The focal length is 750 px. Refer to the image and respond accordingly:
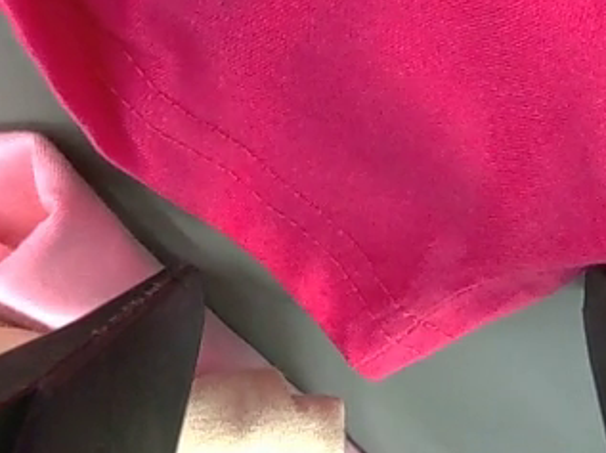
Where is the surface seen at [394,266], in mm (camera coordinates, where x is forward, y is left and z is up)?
(152, -19, -8)

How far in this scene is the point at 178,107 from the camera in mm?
132

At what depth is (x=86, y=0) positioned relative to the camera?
0.117 metres

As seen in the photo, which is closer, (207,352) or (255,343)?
(207,352)

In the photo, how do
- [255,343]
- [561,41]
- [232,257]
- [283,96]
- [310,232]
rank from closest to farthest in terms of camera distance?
[561,41] < [283,96] < [310,232] < [232,257] < [255,343]

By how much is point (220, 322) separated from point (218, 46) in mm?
86

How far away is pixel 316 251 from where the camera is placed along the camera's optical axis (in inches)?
6.06

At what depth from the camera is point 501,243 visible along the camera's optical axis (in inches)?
5.37

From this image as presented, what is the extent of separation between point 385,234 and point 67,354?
67mm

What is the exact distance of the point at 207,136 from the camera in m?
0.136

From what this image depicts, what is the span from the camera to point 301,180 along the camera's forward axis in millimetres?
142

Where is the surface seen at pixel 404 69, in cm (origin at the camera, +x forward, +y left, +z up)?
(11.4, -1.6, 2.4)

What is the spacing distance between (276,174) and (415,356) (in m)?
0.054

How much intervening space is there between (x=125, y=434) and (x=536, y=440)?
5.40 inches

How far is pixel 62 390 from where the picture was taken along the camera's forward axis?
0.092 meters

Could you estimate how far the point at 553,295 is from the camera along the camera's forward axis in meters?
0.152

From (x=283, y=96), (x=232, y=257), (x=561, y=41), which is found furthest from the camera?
(x=232, y=257)

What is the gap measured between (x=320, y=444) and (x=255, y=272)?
0.041 metres

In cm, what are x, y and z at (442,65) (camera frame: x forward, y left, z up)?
(11.2, -2.1, 2.5)

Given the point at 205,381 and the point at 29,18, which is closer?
the point at 29,18

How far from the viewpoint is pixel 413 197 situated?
13.6 centimetres

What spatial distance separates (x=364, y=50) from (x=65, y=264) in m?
0.071
